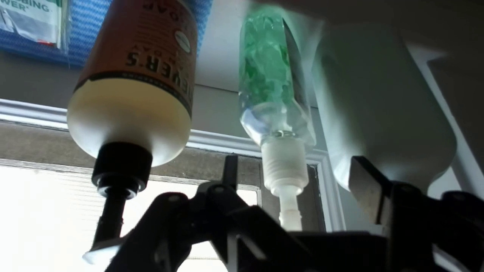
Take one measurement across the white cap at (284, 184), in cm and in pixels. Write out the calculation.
Real span ≈ 2.6 cm
Opposite edges: (265, 186), (308, 182)
Span in pixels = √((308 − 265)² + (186 − 182)²) = 43 px
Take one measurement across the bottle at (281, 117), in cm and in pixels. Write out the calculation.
Real span ≈ 4.6 cm
Opposite edges: (242, 125), (309, 113)
Span in pixels = √((309 − 242)² + (125 − 113)²) = 68 px
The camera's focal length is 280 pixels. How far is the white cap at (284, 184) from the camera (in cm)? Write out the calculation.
Distance = focal length × real span ÷ span in pixels = 280 × 2.6 ÷ 43 = 16.9 cm
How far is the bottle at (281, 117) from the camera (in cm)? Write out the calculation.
Distance = focal length × real span ÷ span in pixels = 280 × 4.6 ÷ 68 = 18.9 cm
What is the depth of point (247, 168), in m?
0.342
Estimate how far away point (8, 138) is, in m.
0.309
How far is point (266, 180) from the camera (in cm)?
17.1
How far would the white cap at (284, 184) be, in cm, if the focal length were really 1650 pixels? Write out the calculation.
Distance = focal length × real span ÷ span in pixels = 1650 × 2.6 ÷ 43 = 99.8 cm
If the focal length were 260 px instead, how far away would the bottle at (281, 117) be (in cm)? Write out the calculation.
Distance = focal length × real span ÷ span in pixels = 260 × 4.6 ÷ 68 = 17.6 cm
